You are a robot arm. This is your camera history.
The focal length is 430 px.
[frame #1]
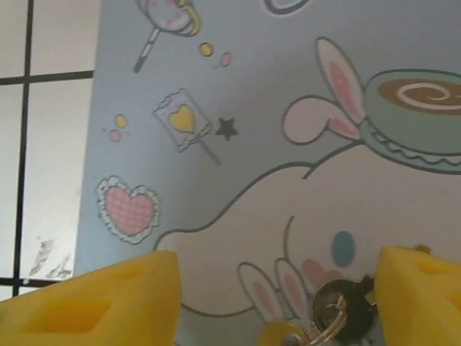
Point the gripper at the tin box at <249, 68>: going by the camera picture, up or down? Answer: Up
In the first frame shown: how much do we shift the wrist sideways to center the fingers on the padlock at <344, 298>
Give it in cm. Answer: Right 1.5 cm
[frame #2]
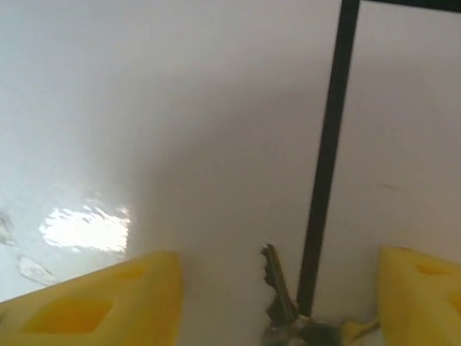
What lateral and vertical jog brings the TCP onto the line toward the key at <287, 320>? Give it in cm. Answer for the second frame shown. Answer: Right 0.2 cm, then down 1.3 cm
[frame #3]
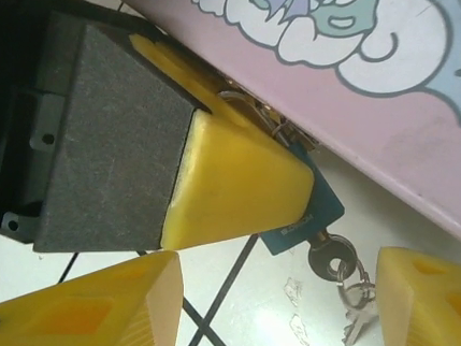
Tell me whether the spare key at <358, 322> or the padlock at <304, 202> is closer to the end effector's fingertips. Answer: The padlock
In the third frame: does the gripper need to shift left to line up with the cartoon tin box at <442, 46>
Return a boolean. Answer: False
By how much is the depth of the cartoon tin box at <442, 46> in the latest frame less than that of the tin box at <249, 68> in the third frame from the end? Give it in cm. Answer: 2.9 cm
